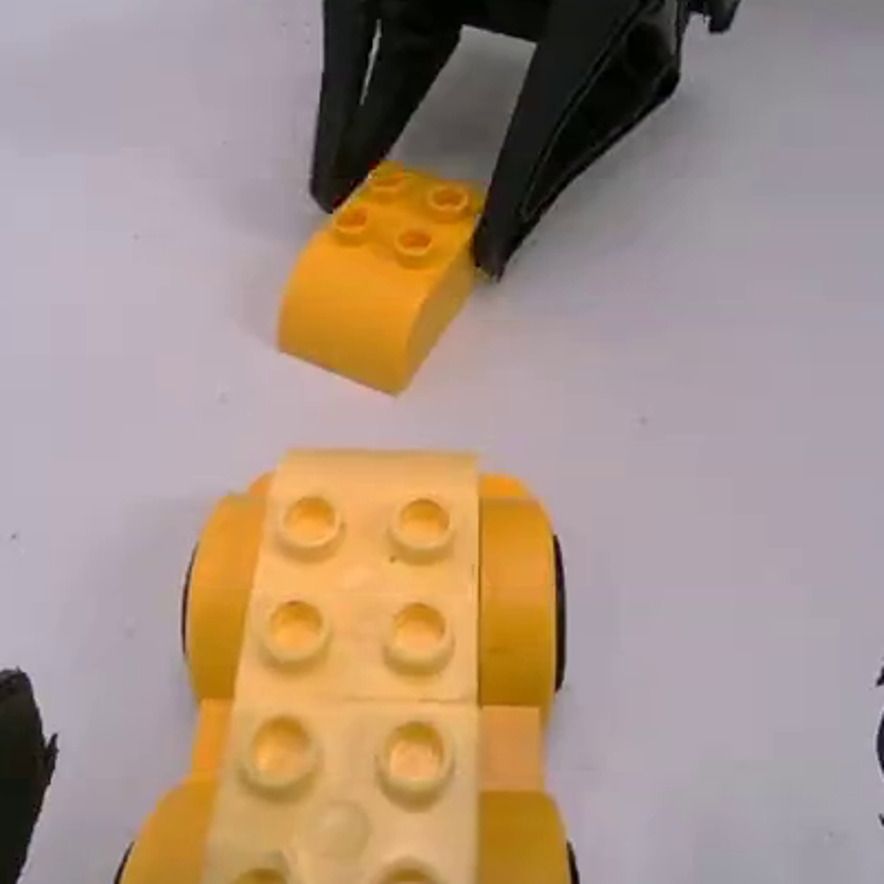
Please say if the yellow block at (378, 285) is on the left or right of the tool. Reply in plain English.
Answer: Left!
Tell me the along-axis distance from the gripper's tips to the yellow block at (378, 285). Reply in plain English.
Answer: 4.3 inches.
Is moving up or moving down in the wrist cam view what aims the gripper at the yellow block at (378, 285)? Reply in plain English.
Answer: Direction: up.
